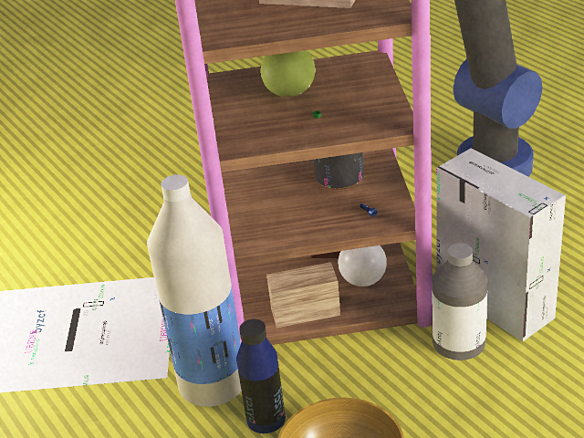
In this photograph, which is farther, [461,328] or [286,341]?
[286,341]

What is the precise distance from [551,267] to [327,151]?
33.3cm

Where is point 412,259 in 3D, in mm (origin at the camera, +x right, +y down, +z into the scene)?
(175, 59, 1470)

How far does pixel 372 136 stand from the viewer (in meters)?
1.189

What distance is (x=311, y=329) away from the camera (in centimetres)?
134.7

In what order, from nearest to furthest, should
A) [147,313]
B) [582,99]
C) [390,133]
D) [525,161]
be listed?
[390,133] < [147,313] < [525,161] < [582,99]

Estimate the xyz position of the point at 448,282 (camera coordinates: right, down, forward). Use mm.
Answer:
(191, 78, 1242)

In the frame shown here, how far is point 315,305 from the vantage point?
1.346m

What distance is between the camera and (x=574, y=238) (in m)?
1.476

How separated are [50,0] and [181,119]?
687mm

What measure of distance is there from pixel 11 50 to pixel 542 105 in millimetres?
1106

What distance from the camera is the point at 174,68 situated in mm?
2014

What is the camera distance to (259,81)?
1321 mm

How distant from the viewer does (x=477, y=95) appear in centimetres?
152.6

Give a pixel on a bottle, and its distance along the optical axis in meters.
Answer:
(459, 306), 1.244 meters

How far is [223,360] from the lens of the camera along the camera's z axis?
4.055 ft

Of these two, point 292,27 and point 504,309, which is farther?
point 504,309

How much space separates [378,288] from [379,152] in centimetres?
19.0
